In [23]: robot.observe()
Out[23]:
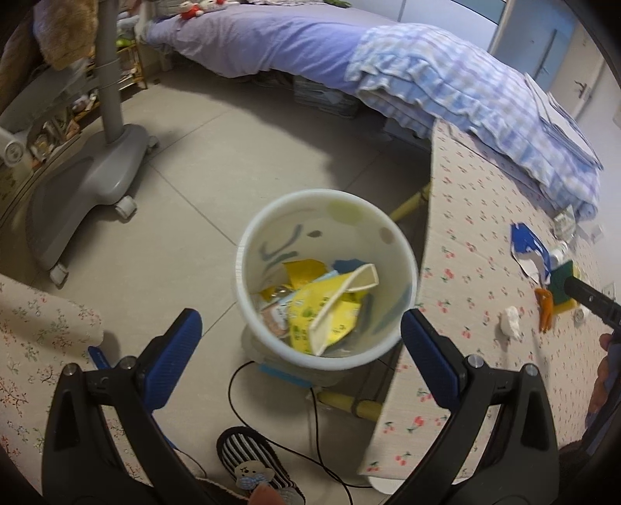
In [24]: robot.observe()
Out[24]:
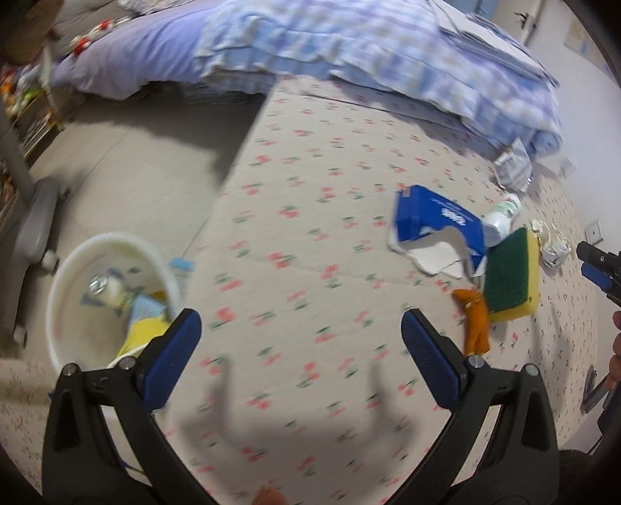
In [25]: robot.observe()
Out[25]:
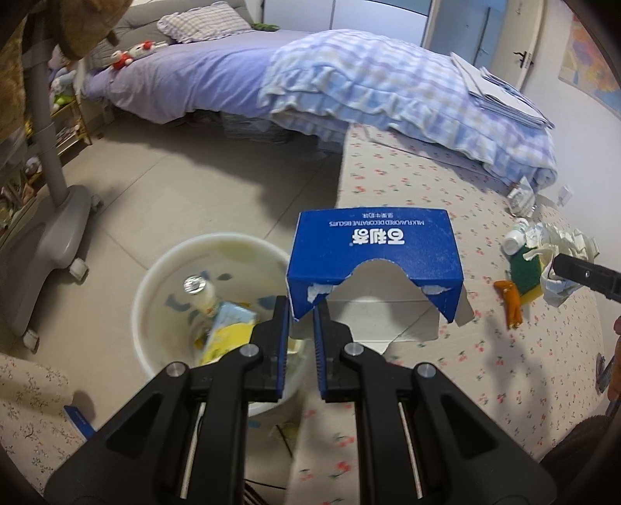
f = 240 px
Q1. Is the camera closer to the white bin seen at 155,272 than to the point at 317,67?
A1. yes

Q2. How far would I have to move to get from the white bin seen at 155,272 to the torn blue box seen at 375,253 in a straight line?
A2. 8.3 in

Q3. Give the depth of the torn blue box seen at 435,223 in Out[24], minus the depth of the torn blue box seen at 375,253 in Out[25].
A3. 3.1 in

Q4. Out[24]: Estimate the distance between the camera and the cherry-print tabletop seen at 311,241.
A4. 7.9 in

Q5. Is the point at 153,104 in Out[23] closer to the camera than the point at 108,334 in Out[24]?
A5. no

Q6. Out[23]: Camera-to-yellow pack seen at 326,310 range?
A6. 8.9 in

